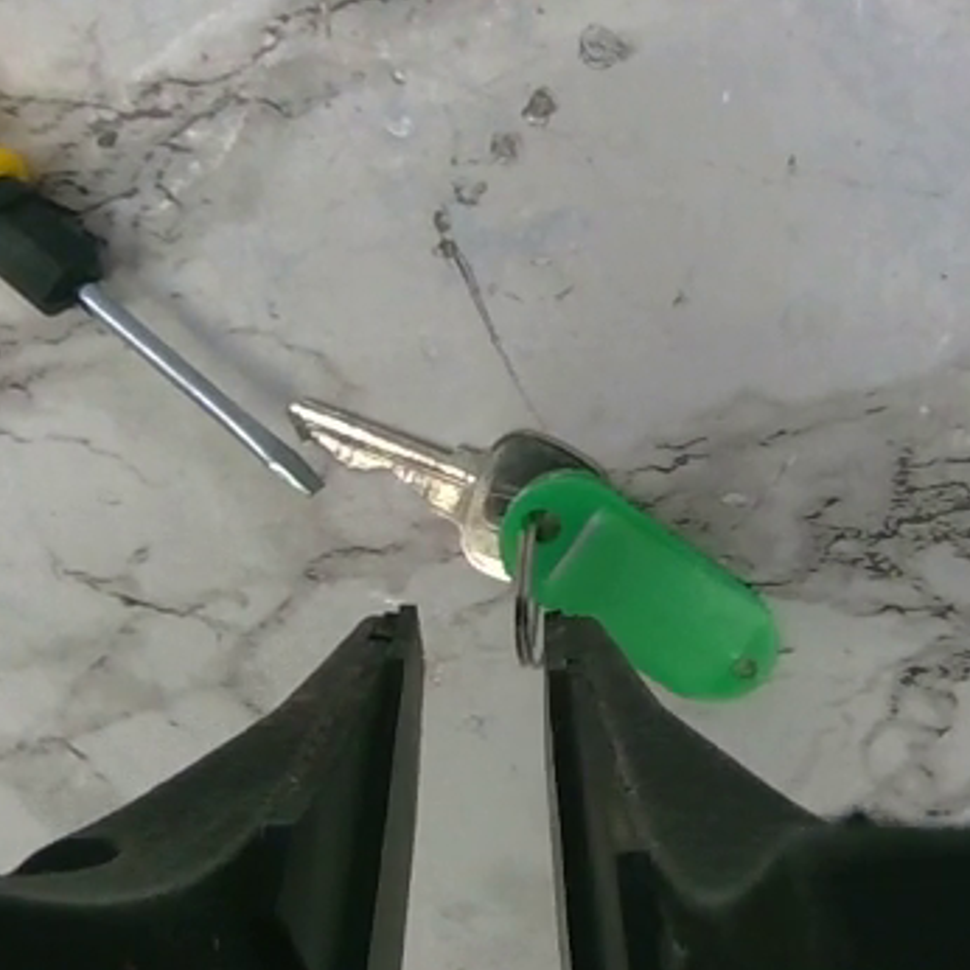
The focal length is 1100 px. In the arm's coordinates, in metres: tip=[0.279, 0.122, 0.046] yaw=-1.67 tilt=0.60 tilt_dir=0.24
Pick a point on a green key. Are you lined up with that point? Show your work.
Green key: pixel (606, 562)
Going straight down, the gripper lands at: (518, 582)
Error right in the picture: about 0.014 m
Error up in the picture: about 0.004 m
Picture right, in the arm's axes = (cos(yaw), sin(yaw)) = (cos(-1.67), sin(-1.67)) = (-0.099, -0.995)
Picture up, in the arm's axes = (-sin(yaw), cos(yaw)) = (0.995, -0.099)
Move = error right * picture right + error up * picture up = 0.014 * (-0.099, -0.995) + 0.004 * (0.995, -0.099) = (0.003, -0.014) m
New position = tip + move = (0.279, 0.122) + (0.003, -0.014) = (0.282, 0.108) m
Length of the move = sqrt(0.003^2 + (-0.014)^2) = 0.014 m
Lined up (within 0.02 m)? 0.014 < 0.02, so yes
